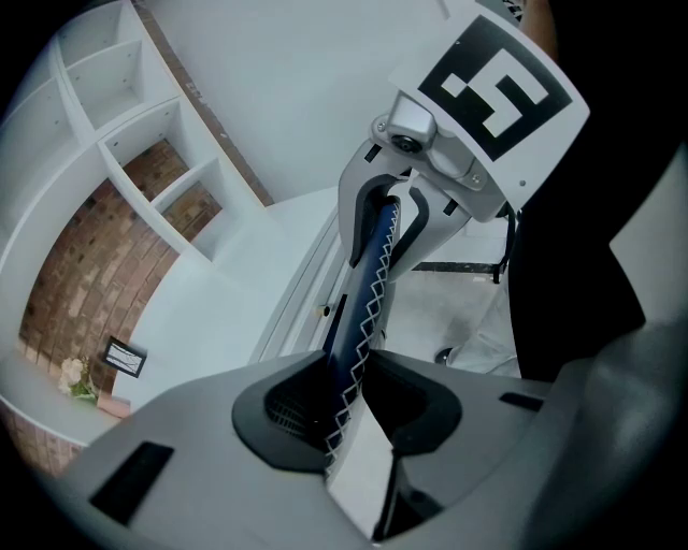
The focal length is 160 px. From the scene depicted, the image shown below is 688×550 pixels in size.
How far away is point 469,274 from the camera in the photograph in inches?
33.37

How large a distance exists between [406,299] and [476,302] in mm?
407

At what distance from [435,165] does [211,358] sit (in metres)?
0.374

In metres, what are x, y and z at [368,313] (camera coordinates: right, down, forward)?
(0.017, 0.026, 0.103)

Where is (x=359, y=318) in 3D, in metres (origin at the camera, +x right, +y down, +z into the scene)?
(0.011, 0.029, 0.101)

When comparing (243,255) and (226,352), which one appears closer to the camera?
(226,352)

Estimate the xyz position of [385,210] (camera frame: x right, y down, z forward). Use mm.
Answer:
(40, -59, 143)

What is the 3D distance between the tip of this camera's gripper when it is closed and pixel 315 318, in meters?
0.207

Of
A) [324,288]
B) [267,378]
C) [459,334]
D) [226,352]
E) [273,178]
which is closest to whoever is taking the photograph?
[267,378]

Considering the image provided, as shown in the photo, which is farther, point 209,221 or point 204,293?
point 209,221

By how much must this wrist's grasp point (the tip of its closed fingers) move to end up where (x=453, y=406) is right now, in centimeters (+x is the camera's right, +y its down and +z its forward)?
(2.7, -1.1, -7.4)

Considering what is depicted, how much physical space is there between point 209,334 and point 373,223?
347 mm

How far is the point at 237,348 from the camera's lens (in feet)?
0.683

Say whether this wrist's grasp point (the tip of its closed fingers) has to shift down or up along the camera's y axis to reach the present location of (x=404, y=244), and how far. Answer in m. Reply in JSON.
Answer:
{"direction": "up", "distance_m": 0.077}

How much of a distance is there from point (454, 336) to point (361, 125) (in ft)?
3.430

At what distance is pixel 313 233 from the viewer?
31.3 cm

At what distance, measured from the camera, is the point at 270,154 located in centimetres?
67.8

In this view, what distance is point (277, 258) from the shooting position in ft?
1.004

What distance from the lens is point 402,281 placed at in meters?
1.011

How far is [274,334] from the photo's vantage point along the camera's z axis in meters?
0.224

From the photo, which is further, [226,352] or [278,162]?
[278,162]

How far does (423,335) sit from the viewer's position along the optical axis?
30.93 inches

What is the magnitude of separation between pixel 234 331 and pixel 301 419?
0.233 m

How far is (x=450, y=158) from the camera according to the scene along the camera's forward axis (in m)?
0.070

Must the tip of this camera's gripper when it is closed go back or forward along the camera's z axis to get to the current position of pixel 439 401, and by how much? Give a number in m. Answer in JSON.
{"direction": "back", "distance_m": 0.070}

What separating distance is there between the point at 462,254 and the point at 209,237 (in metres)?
1.235

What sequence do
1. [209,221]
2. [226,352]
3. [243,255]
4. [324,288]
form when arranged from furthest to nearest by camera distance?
[209,221] → [243,255] → [324,288] → [226,352]
